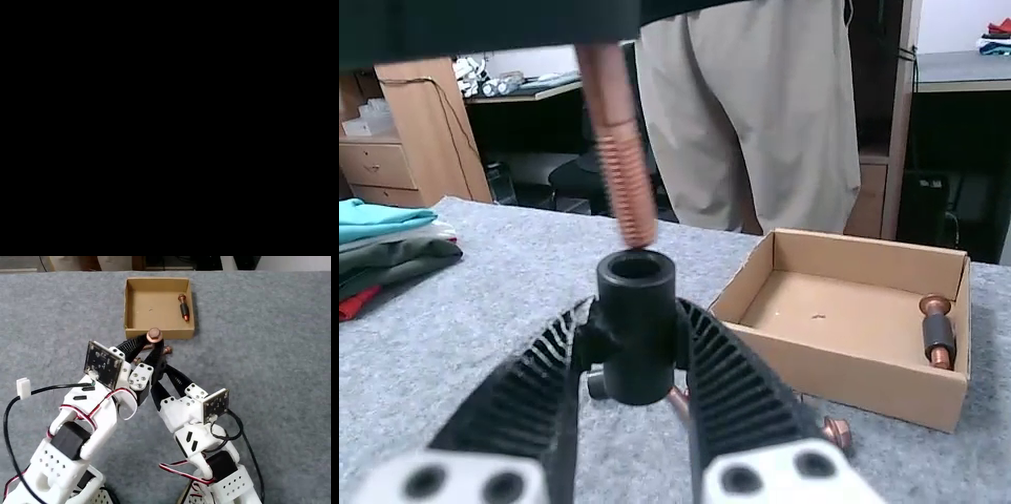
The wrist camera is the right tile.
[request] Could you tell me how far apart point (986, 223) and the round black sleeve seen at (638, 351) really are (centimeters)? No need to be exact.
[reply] 170 centimeters
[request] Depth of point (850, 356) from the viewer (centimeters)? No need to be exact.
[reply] 27 centimeters
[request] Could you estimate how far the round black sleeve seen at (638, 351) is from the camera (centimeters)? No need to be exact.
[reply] 12 centimeters
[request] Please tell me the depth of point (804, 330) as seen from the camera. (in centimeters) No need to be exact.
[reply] 36 centimeters
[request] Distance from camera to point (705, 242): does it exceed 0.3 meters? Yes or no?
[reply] yes
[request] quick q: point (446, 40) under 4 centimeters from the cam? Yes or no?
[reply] no
